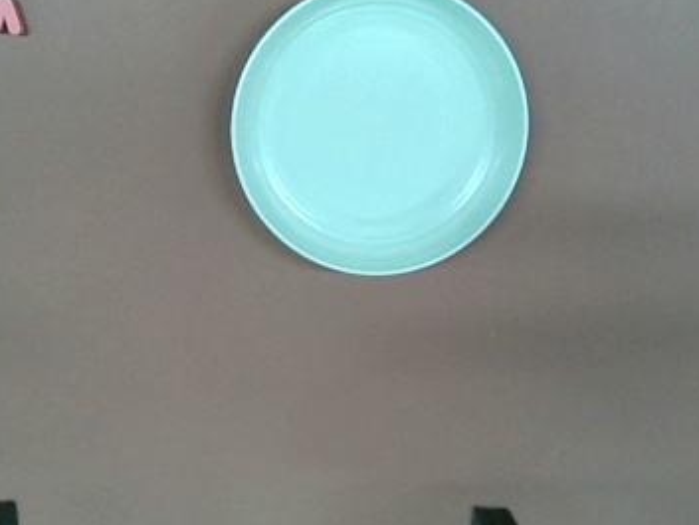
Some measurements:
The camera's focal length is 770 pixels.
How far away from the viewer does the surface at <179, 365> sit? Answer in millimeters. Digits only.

575

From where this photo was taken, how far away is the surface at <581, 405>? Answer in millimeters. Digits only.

602

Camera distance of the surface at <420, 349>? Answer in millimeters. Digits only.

582

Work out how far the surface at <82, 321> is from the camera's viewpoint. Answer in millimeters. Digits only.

561

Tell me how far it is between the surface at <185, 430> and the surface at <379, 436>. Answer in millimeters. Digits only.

150

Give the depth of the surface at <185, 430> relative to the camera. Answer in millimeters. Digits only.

590

